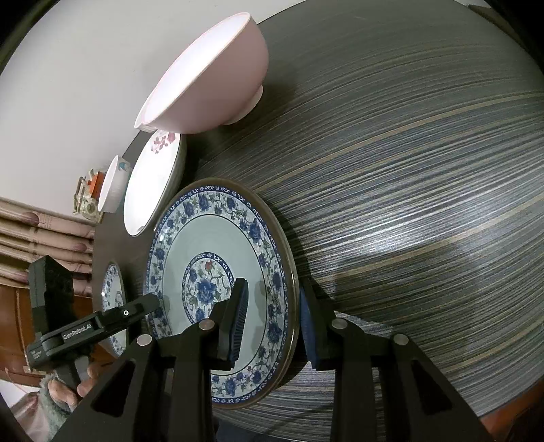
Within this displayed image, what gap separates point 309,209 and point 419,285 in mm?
83

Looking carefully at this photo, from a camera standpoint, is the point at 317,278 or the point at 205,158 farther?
the point at 205,158

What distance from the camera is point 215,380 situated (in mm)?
133

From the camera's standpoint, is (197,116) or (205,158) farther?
(205,158)

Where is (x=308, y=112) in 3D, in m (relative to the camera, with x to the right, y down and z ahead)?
(0.031, -0.097, 0.152)

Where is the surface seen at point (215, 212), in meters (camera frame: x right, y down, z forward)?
(-0.044, -0.014, 0.163)

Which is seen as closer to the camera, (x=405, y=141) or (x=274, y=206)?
(x=405, y=141)

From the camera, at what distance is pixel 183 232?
0.621 ft

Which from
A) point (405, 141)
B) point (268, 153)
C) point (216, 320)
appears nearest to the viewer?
point (216, 320)

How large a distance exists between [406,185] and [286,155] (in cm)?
9.1

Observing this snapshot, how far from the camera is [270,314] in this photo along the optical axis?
4.88 inches

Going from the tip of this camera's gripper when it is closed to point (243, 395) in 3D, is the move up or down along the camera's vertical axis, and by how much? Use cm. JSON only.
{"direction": "down", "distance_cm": 7.7}

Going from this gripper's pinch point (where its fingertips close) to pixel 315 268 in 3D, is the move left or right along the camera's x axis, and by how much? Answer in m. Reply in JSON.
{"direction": "right", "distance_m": 0.026}

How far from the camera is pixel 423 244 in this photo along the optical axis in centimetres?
9.3

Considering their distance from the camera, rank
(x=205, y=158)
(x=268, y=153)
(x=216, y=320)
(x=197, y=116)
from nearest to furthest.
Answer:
(x=216, y=320), (x=197, y=116), (x=268, y=153), (x=205, y=158)

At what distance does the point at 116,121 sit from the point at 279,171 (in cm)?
54.2

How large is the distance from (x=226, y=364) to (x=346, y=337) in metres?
0.04

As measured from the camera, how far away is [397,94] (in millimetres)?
112

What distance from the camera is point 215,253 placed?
0.16 metres

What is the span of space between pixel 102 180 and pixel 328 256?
2.033ft

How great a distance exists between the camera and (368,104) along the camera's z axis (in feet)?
0.41

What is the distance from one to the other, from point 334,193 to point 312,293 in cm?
6.6

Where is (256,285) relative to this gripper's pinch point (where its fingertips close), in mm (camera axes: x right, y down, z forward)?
(-11, 0, 6)

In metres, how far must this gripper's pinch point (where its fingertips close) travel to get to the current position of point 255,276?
0.01

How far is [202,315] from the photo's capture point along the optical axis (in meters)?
0.16

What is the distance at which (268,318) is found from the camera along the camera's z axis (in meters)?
0.12

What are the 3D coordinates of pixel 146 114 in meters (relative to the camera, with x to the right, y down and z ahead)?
(-0.130, -0.120, 0.165)
